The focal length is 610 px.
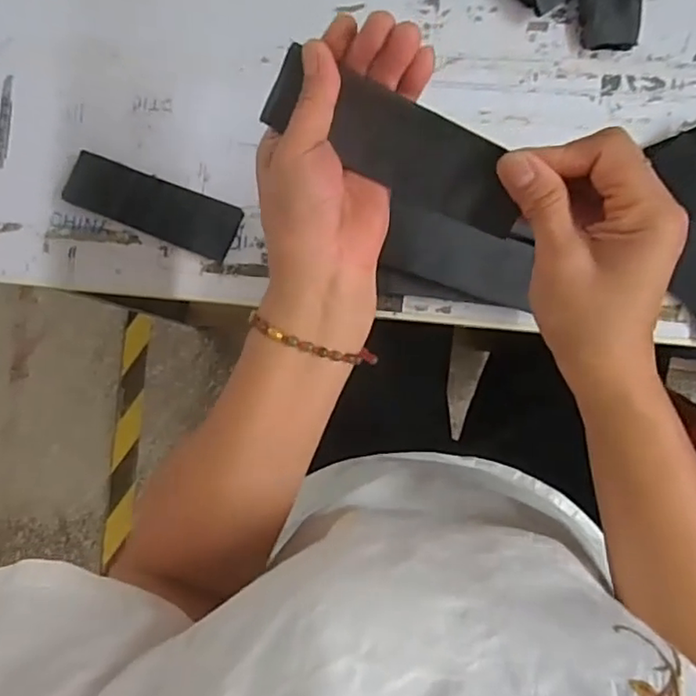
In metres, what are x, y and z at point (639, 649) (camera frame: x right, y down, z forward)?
(0.112, 0.117, 0.242)

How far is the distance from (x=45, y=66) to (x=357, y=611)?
1.702ft

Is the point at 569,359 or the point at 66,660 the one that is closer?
the point at 66,660

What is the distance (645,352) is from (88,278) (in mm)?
422

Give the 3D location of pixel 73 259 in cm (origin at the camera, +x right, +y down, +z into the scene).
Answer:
(-23.6, -7.5, 51.3)

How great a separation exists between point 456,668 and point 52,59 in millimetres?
554

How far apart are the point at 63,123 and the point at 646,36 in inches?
18.70

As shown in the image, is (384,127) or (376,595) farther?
(384,127)

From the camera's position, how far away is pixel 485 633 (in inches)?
9.41

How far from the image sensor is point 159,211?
50.0 cm

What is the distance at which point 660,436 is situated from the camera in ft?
1.03

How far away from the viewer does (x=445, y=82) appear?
1.616 ft

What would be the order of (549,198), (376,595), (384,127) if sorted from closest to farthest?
1. (376,595)
2. (549,198)
3. (384,127)

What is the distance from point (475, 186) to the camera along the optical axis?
1.069ft

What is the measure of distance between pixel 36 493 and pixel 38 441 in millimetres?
113

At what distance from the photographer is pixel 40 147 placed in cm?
52.3

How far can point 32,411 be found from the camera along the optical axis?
133.3cm

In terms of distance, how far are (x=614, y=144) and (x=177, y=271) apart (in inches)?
13.36

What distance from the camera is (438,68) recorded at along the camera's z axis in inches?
19.55

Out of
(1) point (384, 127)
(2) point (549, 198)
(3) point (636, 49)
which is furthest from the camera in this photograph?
(3) point (636, 49)

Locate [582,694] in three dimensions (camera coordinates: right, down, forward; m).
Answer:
(0.084, 0.125, 0.222)

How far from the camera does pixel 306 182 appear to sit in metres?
0.31

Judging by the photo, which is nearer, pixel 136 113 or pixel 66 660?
pixel 66 660
